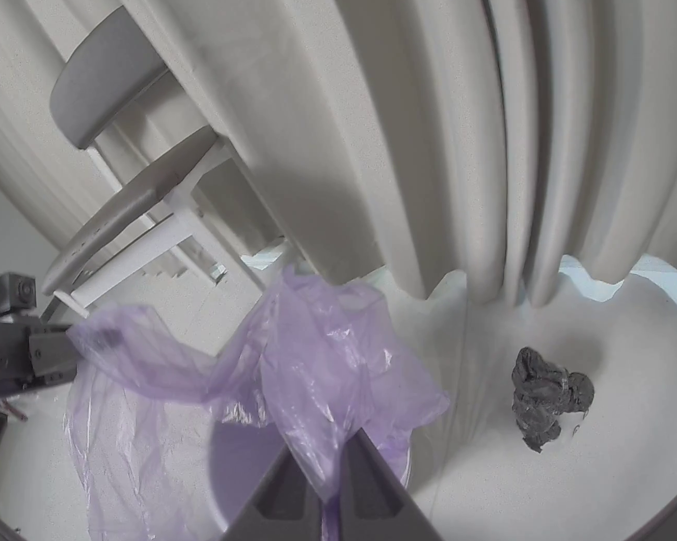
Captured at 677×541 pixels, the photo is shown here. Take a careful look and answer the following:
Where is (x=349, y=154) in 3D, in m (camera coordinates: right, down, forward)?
(0.020, -0.191, 0.426)

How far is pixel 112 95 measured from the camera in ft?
1.417

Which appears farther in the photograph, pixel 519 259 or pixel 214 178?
pixel 214 178

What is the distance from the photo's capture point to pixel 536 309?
44.1 centimetres

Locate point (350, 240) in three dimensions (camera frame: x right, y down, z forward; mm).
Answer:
(25, -62, 554)

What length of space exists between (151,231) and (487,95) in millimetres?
439

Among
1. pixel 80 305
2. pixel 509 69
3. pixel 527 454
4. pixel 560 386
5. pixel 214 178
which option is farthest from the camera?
pixel 214 178

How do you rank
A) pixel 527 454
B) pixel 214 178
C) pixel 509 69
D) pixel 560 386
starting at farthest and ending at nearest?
pixel 214 178 → pixel 527 454 → pixel 560 386 → pixel 509 69

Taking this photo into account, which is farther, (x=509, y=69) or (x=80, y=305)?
(x=80, y=305)

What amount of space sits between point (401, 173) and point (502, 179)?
0.127 metres

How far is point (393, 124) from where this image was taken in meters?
0.297

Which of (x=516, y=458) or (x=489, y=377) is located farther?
(x=489, y=377)

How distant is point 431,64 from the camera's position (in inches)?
10.79

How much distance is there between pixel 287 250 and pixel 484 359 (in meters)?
0.636

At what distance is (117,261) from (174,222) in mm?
129

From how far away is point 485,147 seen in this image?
0.261m

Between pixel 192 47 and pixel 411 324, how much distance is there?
59.0 cm

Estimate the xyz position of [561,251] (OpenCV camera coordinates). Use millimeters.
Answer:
(325, -29, 326)

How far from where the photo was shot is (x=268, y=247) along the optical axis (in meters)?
0.872

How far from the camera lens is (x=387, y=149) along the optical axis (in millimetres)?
309

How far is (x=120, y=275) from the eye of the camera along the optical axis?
359 millimetres

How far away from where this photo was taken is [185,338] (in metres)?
0.778

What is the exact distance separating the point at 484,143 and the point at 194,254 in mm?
880
